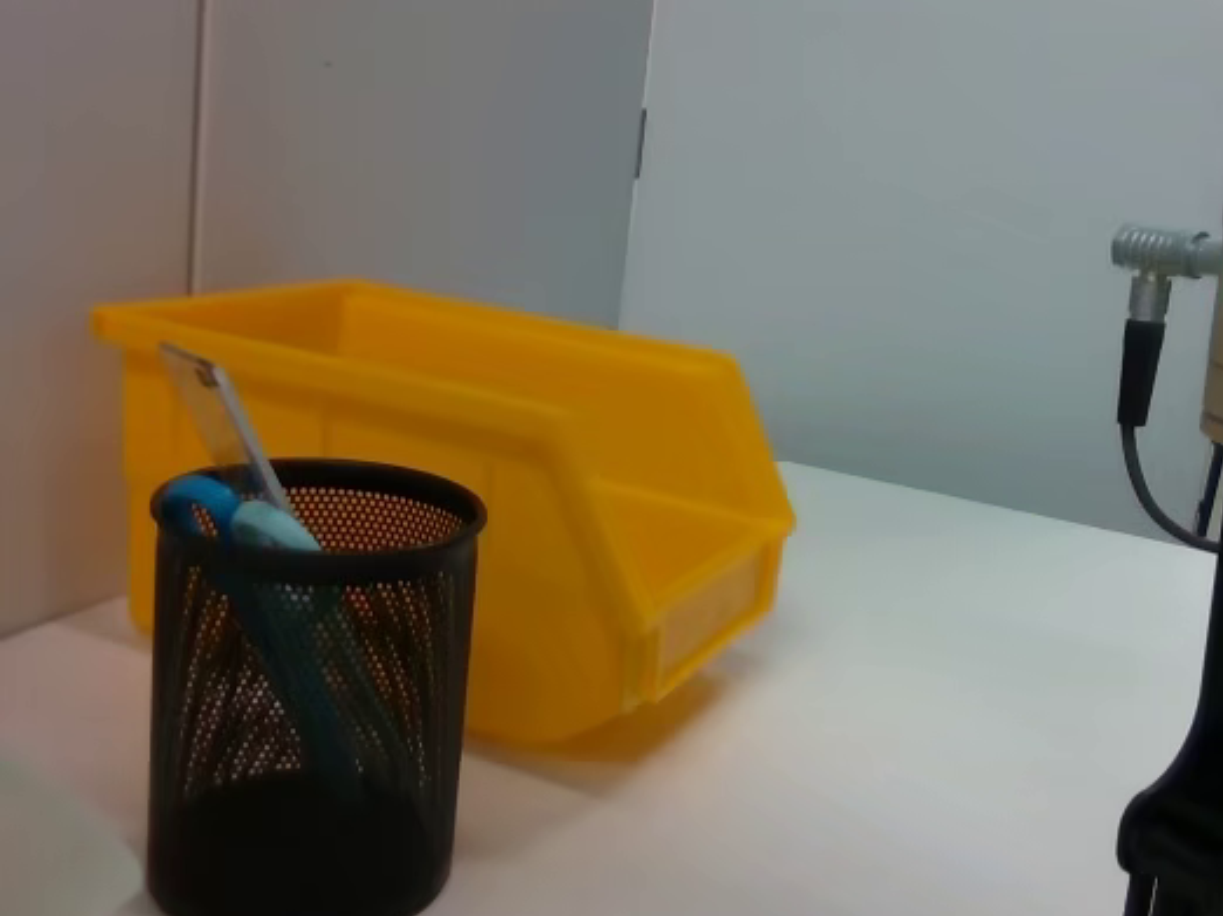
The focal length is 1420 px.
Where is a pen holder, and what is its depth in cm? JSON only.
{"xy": [310, 671], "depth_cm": 34.2}
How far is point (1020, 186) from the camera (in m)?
0.900
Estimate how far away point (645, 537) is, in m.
0.570
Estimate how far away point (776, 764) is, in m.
0.490
